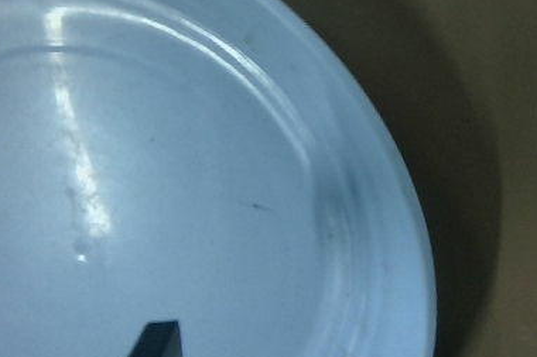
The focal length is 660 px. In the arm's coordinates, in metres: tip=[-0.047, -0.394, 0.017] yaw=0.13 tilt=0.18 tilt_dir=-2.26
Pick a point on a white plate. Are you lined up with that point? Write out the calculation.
White plate: at (120, 144)
Where the gripper would land: (380, 304)
Gap right in the image ≈ -0.069 m
Gap up in the image ≈ 0.041 m
Image right, in the arm's axes = (cos(yaw), sin(yaw)) = (cos(0.13), sin(0.13)) = (0.992, 0.130)
Image up, in the arm's axes = (-sin(yaw), cos(yaw)) = (-0.130, 0.992)
Move = gap right × image right + gap up × image up = -0.069 × (0.992, 0.130) + 0.041 × (-0.130, 0.992) = (-0.074, 0.032) m
Goal = tip + move = (-0.047, -0.394) + (-0.074, 0.032) = (-0.121, -0.362) m
Distance to move = √((-0.074)² + 0.032²) = 0.081 m
Lined up (within 0.02 m)? 0.081 ≥ 0.02, so no
